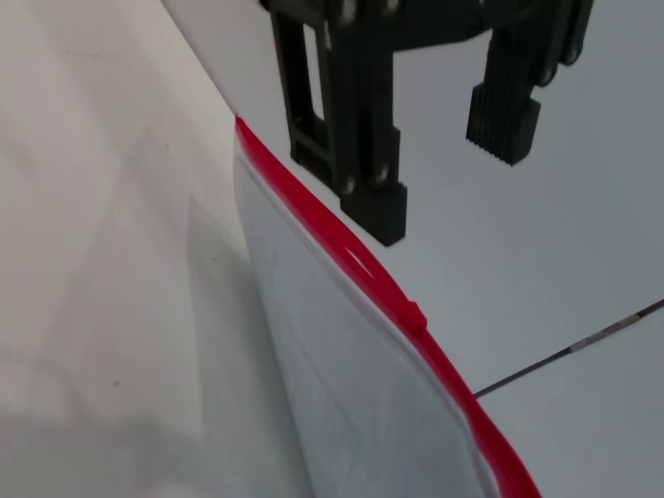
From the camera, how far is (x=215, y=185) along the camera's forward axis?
1.425 feet

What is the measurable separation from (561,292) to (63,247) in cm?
29.0

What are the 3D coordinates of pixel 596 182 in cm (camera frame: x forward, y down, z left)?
(37.1, -4.0, -15.0)

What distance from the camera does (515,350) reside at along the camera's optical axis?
16.57 inches

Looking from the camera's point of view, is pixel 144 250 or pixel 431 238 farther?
pixel 431 238

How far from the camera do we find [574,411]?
410 millimetres

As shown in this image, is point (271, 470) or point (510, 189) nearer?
point (271, 470)

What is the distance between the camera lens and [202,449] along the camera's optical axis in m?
0.312

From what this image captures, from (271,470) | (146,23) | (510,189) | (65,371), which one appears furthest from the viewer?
(146,23)

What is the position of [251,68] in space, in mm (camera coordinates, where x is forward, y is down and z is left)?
(490, -141, 68)

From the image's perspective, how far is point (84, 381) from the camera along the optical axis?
288 mm

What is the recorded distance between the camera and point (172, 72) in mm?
471

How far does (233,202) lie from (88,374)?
0.178 metres

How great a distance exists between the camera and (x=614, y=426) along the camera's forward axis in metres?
0.398

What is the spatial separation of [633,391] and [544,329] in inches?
2.45

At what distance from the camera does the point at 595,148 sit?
36.6cm

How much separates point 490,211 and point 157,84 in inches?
9.77

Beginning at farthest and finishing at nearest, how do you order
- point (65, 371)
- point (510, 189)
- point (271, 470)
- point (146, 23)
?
point (146, 23), point (510, 189), point (271, 470), point (65, 371)

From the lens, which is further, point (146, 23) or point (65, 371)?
point (146, 23)

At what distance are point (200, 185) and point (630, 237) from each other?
270 millimetres

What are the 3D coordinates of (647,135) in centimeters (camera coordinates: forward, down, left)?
(35.0, -6.4, -17.1)

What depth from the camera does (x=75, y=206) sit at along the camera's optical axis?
338mm

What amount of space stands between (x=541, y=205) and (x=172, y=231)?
226 mm
